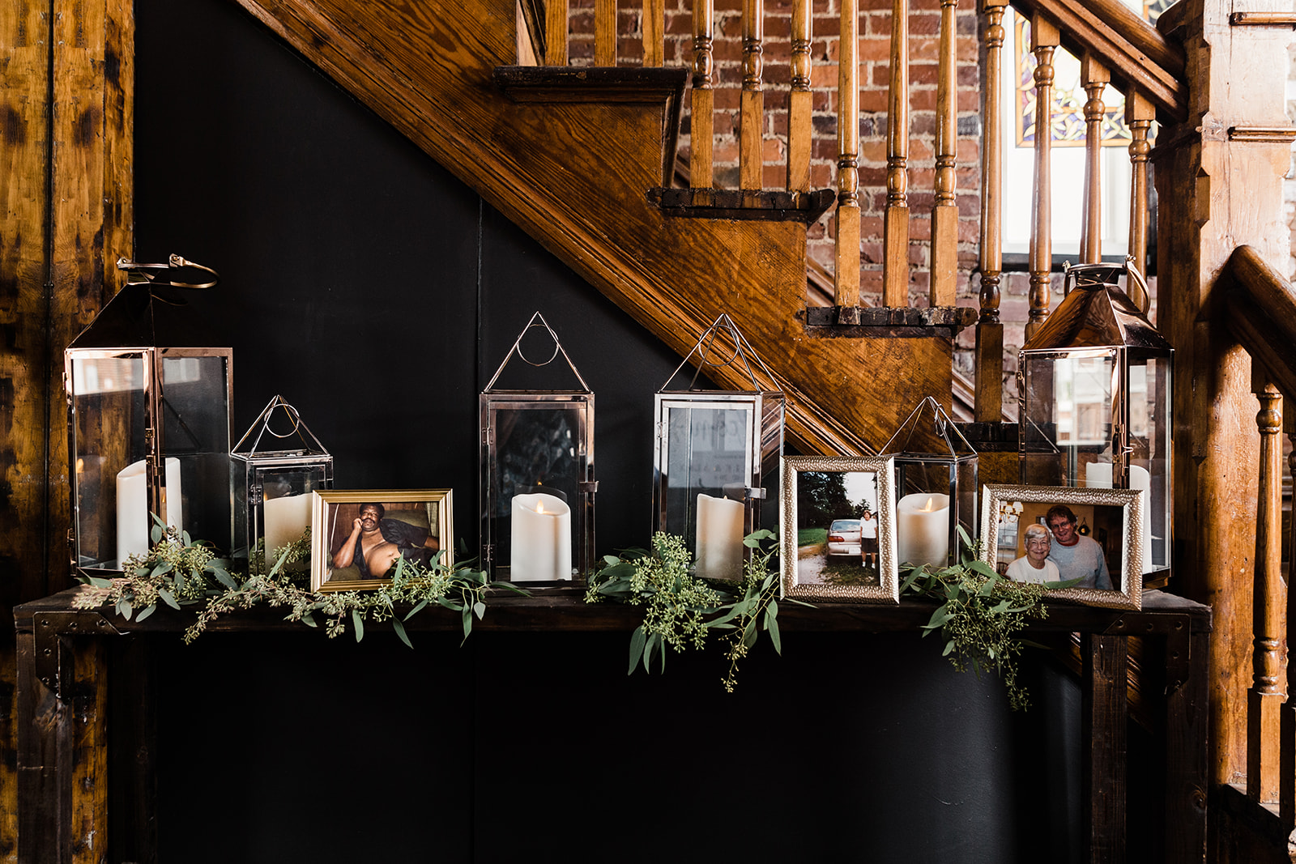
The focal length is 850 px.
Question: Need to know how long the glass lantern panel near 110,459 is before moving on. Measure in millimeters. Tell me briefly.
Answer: I'd put the glass lantern panel near 110,459 at 263 millimetres.

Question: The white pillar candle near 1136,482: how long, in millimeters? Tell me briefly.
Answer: Roughly 147 millimetres.

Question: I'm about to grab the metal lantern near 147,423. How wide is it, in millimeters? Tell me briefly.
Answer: The metal lantern near 147,423: about 202 millimetres.

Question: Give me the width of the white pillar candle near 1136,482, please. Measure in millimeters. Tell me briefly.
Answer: Something like 79 millimetres.

